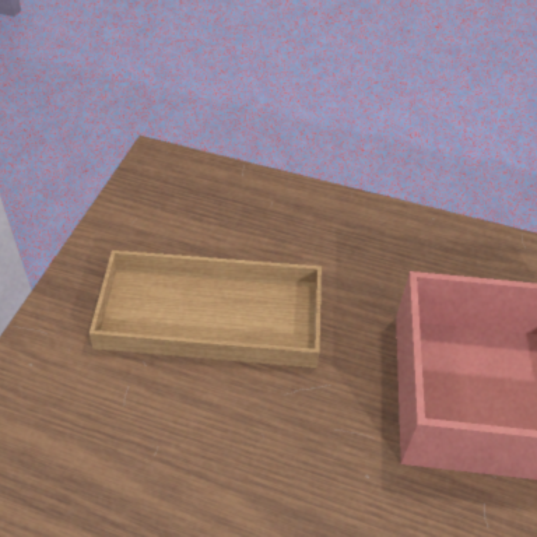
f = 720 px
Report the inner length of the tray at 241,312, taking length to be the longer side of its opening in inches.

9.4 inches

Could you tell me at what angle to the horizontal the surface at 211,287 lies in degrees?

0°

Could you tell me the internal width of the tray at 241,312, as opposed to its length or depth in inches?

4.4 inches

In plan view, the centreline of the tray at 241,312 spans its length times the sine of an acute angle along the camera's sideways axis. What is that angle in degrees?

89°

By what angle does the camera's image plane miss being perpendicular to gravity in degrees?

40°

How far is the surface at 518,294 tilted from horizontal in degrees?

89°

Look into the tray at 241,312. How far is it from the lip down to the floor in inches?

1.0 inches

